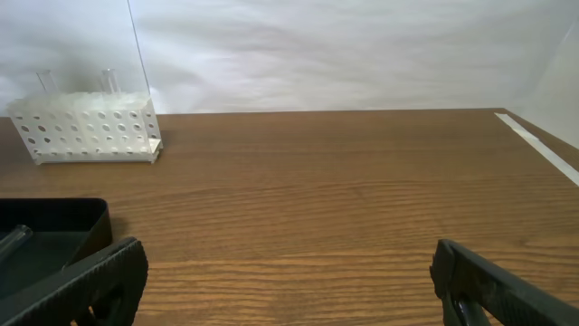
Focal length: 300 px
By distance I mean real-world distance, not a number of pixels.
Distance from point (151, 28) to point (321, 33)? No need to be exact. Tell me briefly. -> Roughly 307mm.
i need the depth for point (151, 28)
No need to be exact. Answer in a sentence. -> The depth is 527mm.
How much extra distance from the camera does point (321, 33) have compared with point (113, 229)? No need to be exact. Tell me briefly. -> Approximately 209mm.
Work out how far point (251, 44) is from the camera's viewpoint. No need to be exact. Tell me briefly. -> Estimated at 554mm.
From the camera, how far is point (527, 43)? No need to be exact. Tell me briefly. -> 581mm or so.
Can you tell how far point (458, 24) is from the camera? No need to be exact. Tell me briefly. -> Looks like 553mm.
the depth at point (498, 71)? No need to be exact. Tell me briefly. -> 611mm from the camera.
